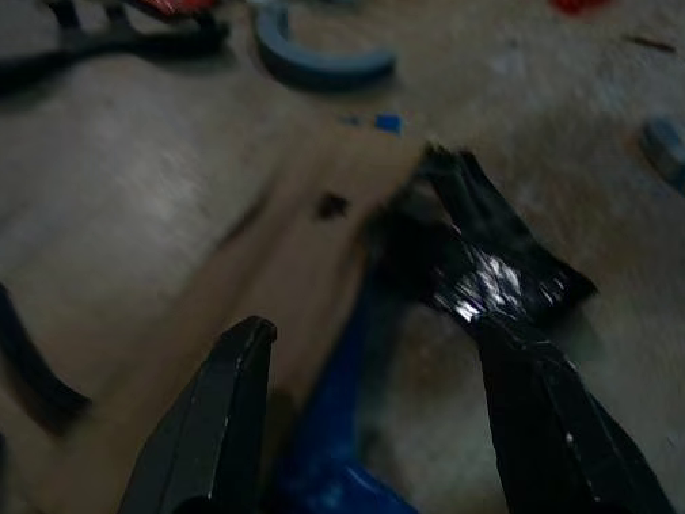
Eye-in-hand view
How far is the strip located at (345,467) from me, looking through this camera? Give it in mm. 124 mm
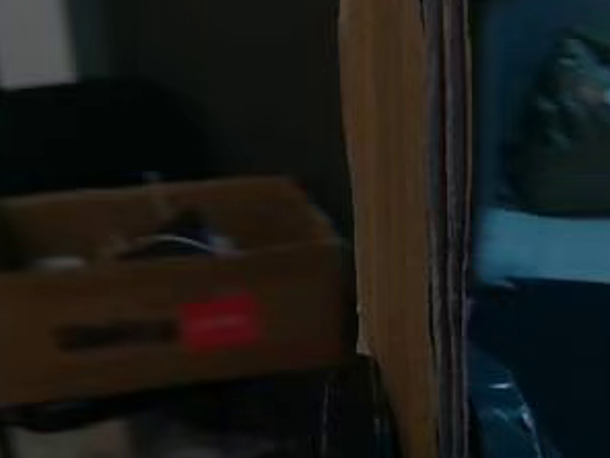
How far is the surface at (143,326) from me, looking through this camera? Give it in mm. 955 mm
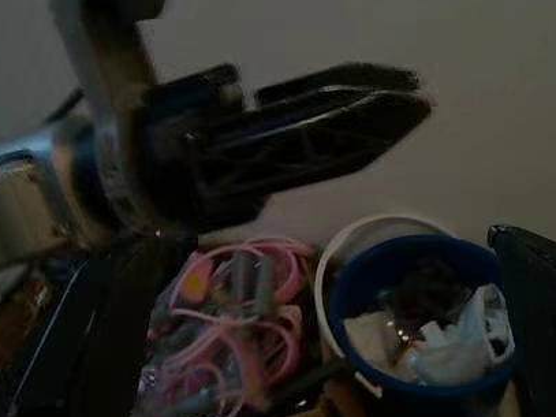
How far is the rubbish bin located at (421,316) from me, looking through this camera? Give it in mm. 787 mm
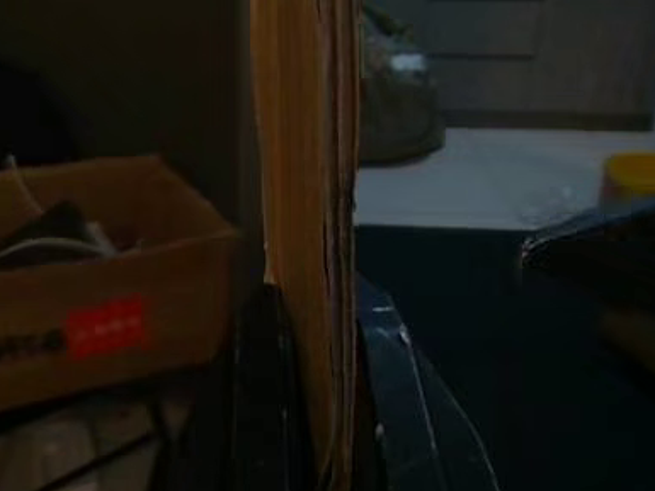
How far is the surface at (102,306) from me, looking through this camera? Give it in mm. 754 mm
